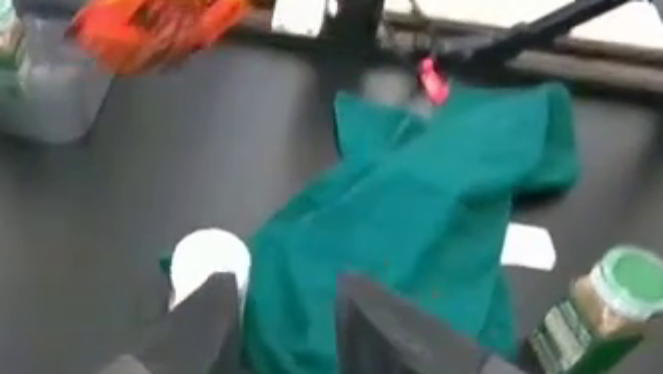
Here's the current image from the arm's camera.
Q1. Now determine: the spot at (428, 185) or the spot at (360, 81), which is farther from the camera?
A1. the spot at (360, 81)

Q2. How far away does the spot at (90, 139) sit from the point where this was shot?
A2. 559 mm

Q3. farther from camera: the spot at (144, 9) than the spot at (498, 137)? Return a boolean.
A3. false

